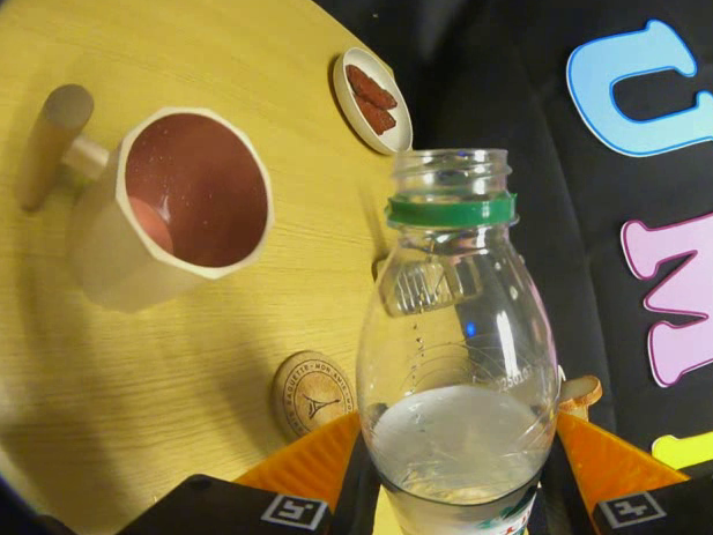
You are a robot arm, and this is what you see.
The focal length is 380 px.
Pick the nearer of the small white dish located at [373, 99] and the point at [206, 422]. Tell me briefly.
That would be the point at [206, 422].
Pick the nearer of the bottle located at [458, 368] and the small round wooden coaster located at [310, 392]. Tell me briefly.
That would be the bottle.
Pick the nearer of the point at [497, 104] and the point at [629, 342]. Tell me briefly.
That would be the point at [629, 342].
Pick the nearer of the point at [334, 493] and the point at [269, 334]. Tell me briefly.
That would be the point at [334, 493].
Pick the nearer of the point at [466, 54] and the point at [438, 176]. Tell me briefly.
That would be the point at [438, 176].
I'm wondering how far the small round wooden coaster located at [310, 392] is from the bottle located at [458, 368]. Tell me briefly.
Around 8.5 inches, point to point.
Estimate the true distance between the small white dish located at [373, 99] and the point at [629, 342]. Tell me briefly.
Straight line: 26.4 inches.
